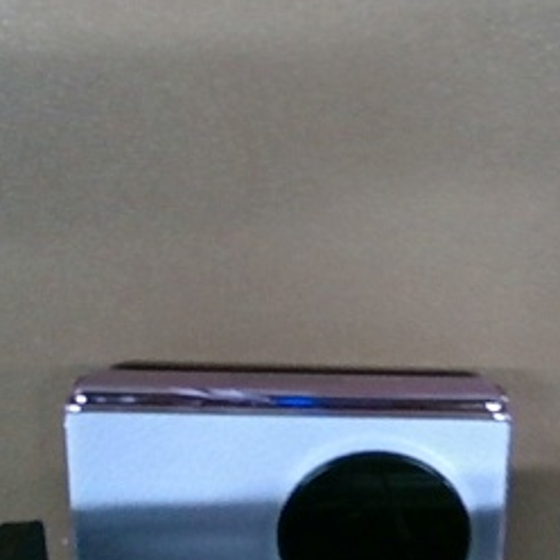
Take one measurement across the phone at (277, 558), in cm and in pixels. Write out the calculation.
True size ~ 6.9 cm
Endpoints: (77, 558), (500, 558)
Size in the image = 500 - 77 = 423 px
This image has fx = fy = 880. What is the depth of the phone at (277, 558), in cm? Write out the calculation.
Depth = focal length * true size / size in the image = 880 * 6.9 / 423 = 14.4 cm
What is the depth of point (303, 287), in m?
0.151
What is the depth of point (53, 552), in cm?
16.0
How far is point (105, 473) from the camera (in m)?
0.140
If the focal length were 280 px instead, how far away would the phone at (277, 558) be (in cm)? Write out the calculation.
Depth = focal length * true size / size in the image = 280 * 6.9 / 423 = 4.6 cm
